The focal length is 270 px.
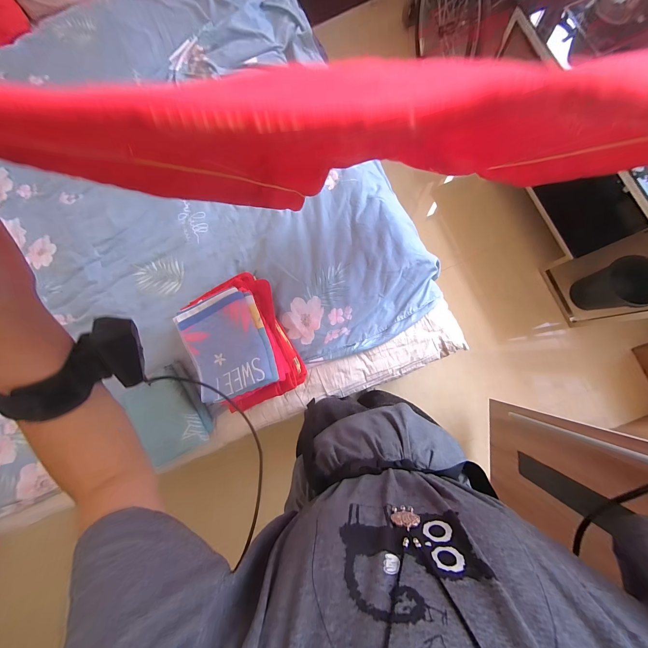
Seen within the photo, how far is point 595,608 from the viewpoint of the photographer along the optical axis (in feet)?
0.53

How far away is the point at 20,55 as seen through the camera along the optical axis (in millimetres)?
1100

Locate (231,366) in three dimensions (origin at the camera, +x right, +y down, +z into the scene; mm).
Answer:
(-250, 116, 736)

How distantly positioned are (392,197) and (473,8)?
2.998ft

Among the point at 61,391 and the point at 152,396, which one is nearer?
the point at 61,391

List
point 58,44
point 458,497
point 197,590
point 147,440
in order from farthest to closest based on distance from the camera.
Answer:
1. point 58,44
2. point 147,440
3. point 458,497
4. point 197,590

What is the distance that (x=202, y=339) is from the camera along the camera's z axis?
734 millimetres

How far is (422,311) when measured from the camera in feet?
2.91

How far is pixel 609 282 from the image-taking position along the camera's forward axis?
4.007ft

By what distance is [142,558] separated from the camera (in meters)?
0.19

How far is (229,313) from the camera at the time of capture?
0.72 meters

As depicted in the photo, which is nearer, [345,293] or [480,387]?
[345,293]

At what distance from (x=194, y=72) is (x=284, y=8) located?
444 mm

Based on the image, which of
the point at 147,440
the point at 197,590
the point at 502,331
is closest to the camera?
the point at 197,590

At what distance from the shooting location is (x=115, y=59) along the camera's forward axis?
1.07 metres

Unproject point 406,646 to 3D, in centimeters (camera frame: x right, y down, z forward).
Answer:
(4.4, 17.2, 14.5)

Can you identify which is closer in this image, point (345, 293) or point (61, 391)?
point (61, 391)

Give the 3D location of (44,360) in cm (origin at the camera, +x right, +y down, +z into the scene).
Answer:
(-21.0, 2.7, 20.4)

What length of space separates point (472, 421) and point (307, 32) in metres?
1.79

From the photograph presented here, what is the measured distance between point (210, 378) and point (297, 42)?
4.079 feet

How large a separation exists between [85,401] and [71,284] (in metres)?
1.11

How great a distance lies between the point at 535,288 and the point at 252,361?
1.52 m

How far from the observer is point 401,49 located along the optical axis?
63.98 inches
